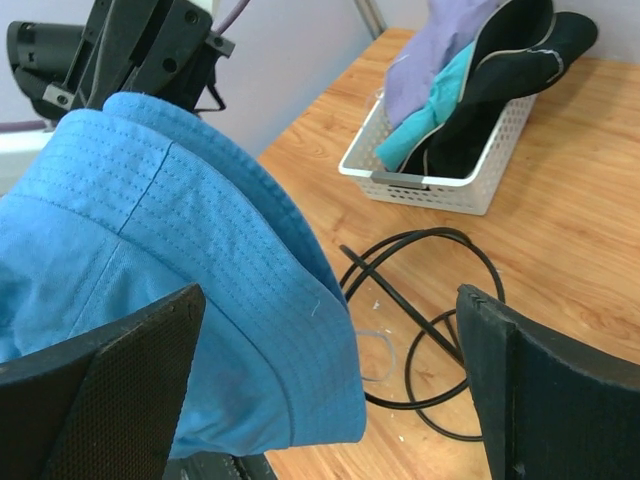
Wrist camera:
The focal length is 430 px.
If the goal is to get the white basket near (462, 195) farther from the photo's vertical midline, should I tap its right or left side? -> left
Swiping the blue hat near (144, 210) toward the gripper: right or left, from the camera's view? -> right
If I tell the robot to shift its gripper leftward in the camera frame, will that help it reach the blue hat near (144, 210)? -> yes
